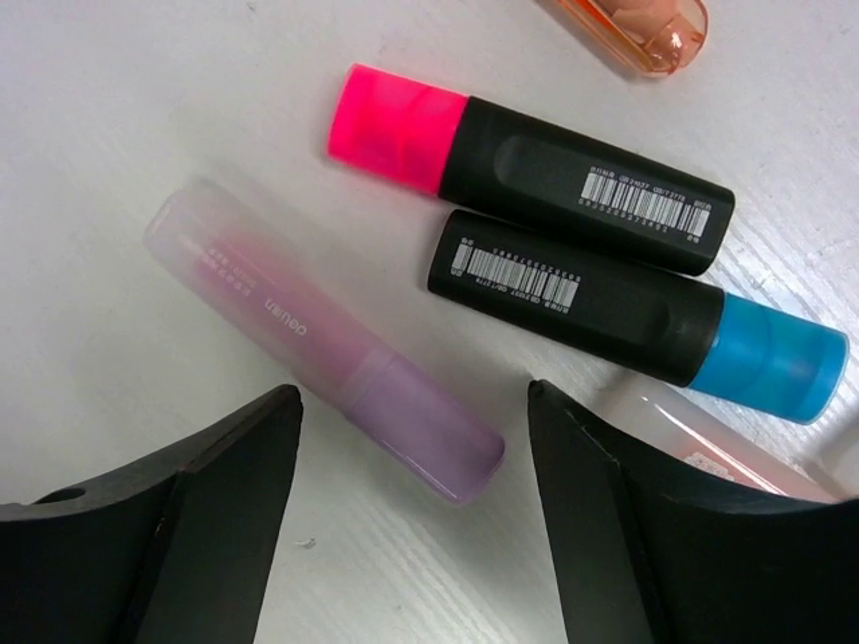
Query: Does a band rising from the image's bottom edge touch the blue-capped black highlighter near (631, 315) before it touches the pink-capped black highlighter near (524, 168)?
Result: Yes.
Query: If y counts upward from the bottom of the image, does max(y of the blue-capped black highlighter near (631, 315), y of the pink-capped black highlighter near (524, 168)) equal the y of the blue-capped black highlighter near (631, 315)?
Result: No.
